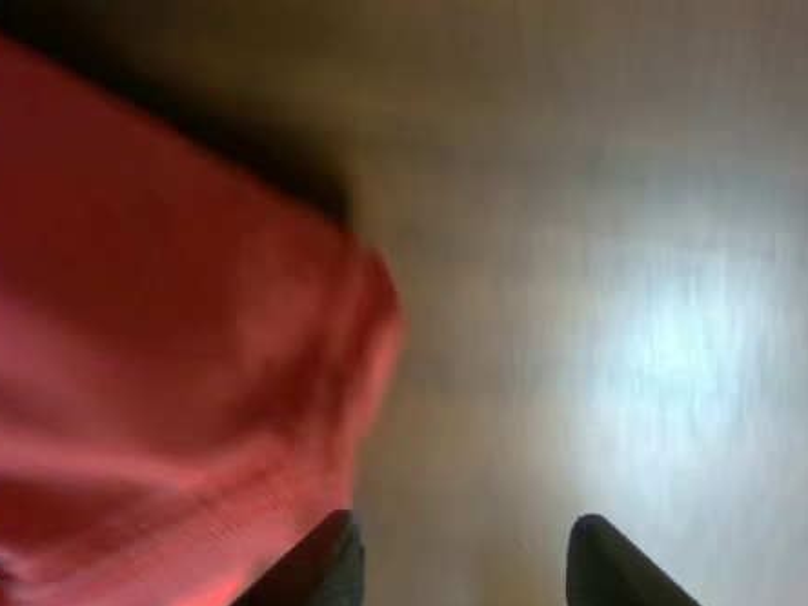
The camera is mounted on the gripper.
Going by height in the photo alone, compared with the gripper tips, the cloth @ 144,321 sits higher.
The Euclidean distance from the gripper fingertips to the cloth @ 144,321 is 9.1 cm.
